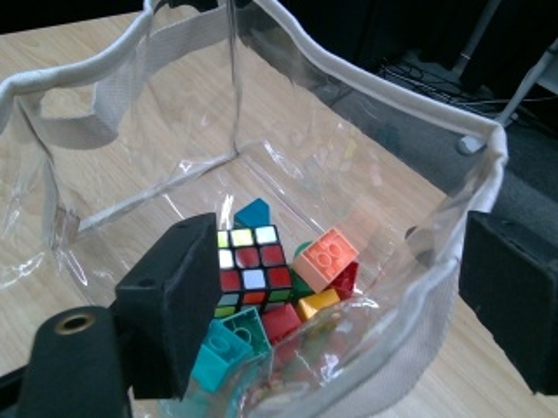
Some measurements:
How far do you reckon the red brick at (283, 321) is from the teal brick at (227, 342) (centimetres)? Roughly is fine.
I'd say 5 centimetres.
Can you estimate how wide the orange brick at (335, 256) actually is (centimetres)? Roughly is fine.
Maybe 3 centimetres.
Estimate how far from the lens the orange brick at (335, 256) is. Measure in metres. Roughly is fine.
I'd say 0.31 metres.
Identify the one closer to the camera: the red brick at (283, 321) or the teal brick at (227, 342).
The teal brick sits closer.
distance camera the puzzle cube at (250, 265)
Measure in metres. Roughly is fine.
It's about 0.27 metres away.
